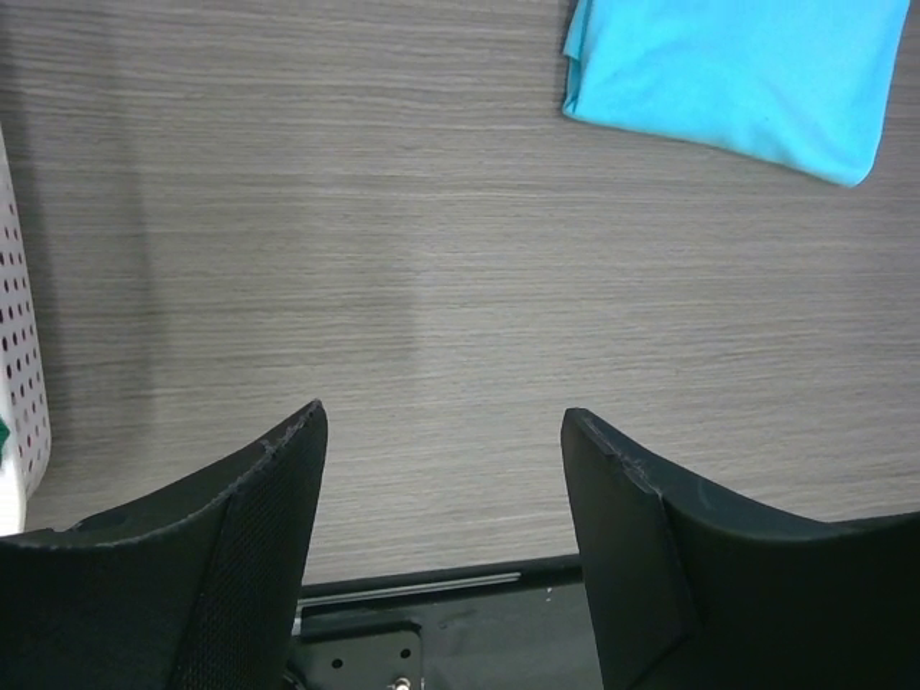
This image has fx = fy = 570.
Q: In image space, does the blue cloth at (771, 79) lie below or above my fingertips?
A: In the image, the blue cloth at (771, 79) is above the fingertips.
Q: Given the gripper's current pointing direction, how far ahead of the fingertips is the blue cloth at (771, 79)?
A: Depth-wise, along the approach, the blue cloth lies in front of the fingers by 258 mm.
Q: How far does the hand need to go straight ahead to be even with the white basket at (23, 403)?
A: Along the tool axis, the white basket sits beyond the tool tip by 58 mm.
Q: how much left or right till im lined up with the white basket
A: With respect to the gripper tips, the lateral displacement of the white basket is 188 mm to the left.
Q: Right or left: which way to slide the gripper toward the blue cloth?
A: For alignment with the blue cloth, the direction of travel is right.
